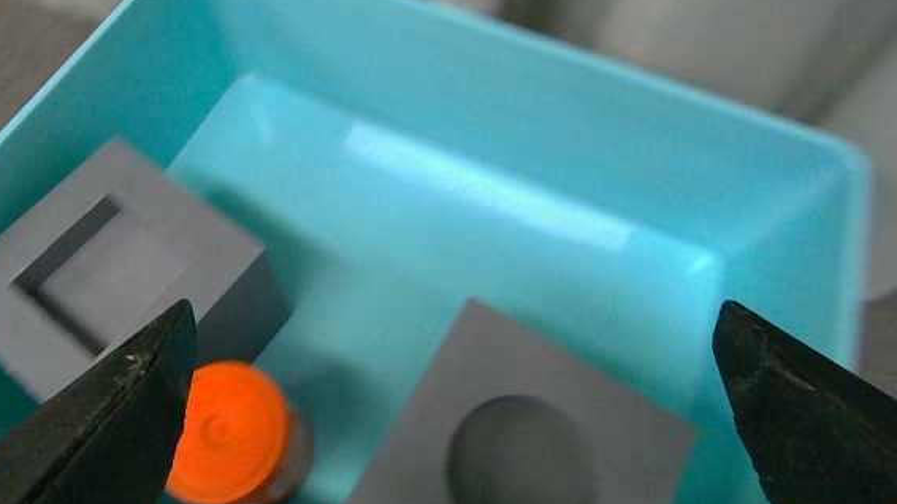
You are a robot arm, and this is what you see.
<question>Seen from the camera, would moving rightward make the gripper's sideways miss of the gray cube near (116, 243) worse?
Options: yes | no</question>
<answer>yes</answer>
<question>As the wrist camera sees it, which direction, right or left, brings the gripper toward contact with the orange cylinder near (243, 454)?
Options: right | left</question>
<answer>left</answer>
